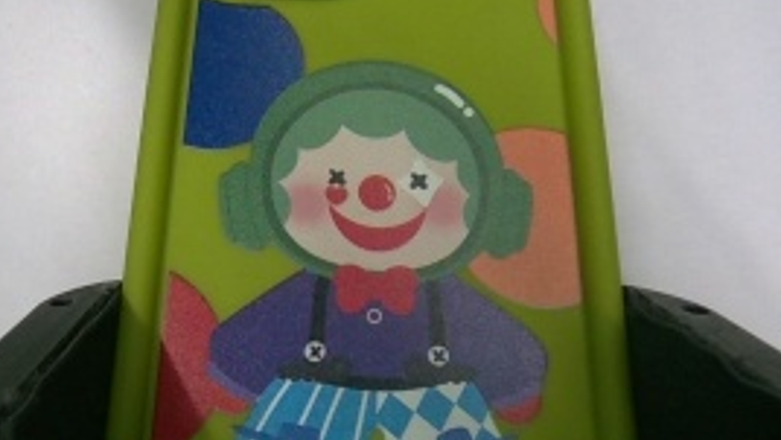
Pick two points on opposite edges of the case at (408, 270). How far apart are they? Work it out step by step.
Real span: about 6.5 cm
Edges: (126, 270), (616, 270)
Span in pixels = 616 - 126 = 490 px
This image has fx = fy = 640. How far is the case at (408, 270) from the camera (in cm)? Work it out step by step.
Distance = focal length * real span / span in pixels = 640 * 6.5 / 490 = 8.5 cm
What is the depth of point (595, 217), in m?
0.09
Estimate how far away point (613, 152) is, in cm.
14.0
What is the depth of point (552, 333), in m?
0.08
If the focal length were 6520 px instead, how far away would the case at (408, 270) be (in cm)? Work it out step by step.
Distance = focal length * real span / span in pixels = 6520 * 6.5 / 490 = 86.5 cm
